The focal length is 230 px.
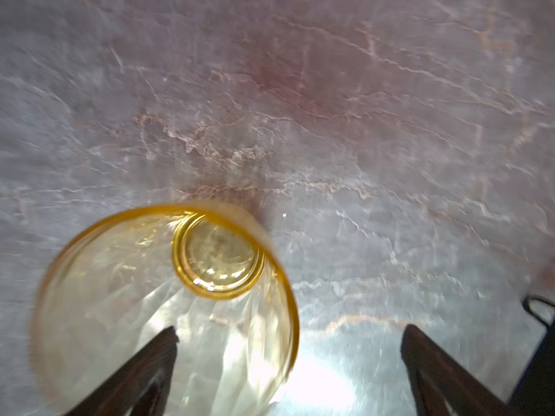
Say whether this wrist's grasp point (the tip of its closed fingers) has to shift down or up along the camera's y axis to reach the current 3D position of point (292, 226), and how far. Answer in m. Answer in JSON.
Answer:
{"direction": "up", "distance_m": 0.038}

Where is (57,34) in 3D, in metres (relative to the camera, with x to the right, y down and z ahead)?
(-0.132, -0.098, 0.147)

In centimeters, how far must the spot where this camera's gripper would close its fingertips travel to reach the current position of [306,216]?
8.9

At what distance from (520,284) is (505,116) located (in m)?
0.130

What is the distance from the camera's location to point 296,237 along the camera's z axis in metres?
0.171

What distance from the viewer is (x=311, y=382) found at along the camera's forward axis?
186 mm

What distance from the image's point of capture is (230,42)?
0.501 feet

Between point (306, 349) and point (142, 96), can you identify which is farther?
point (306, 349)

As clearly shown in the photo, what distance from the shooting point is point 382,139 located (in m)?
0.166

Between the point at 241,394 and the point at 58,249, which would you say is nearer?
the point at 58,249

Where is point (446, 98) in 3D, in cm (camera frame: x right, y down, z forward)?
(12.4, -7.5, 16.4)

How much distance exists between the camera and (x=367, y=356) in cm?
18.6

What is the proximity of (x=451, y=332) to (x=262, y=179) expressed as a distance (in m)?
0.196

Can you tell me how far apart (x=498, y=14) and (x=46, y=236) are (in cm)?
34.3

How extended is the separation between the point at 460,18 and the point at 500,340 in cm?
24.3

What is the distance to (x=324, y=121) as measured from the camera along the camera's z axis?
0.162 m

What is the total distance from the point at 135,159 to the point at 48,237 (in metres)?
0.075

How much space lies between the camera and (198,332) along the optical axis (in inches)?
6.90

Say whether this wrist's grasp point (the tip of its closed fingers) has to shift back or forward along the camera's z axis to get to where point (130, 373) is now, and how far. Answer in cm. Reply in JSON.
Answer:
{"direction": "back", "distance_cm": 2.1}

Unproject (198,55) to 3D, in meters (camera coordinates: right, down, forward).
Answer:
(-0.050, -0.091, 0.153)

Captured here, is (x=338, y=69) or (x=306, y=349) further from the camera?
(x=306, y=349)

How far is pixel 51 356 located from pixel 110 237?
9.0 cm

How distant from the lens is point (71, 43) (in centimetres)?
14.8

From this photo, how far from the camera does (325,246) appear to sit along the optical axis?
6.81 inches

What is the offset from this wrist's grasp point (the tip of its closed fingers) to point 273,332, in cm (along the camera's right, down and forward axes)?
(-0.7, 3.7, 8.3)
